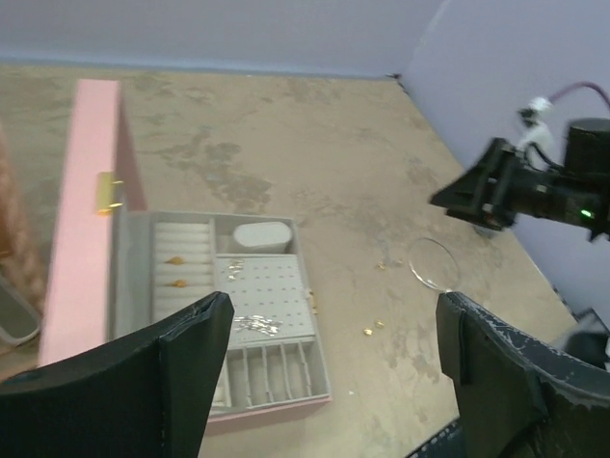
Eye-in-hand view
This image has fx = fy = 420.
teleop check: sideways distance from claw to the pink hinged jewelry box at column 140, row 260? Report lengths in mm. Answer in JSON. Count right as positive.

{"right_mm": -215}

how far is the pink hinged jewelry box at column 140, row 260 in front of gripper along the direction its pointing
Report lengths in mm. Answer in JSON.

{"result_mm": 176}

